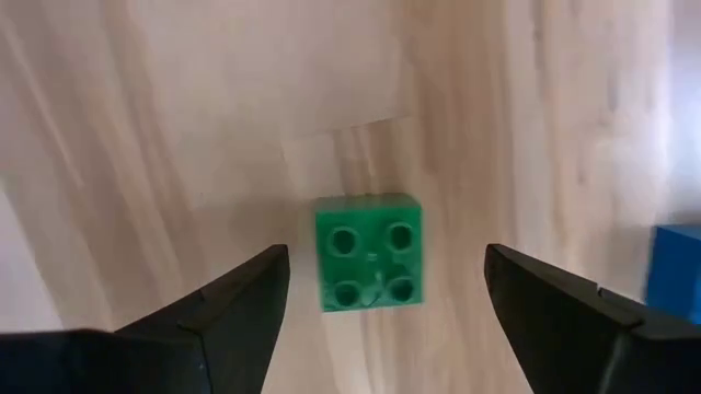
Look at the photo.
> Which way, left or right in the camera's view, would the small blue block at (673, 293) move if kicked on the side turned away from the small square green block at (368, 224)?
left
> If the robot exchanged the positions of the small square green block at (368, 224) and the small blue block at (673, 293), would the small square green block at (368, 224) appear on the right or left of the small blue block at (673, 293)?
right
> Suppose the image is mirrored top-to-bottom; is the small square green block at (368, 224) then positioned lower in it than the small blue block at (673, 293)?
yes
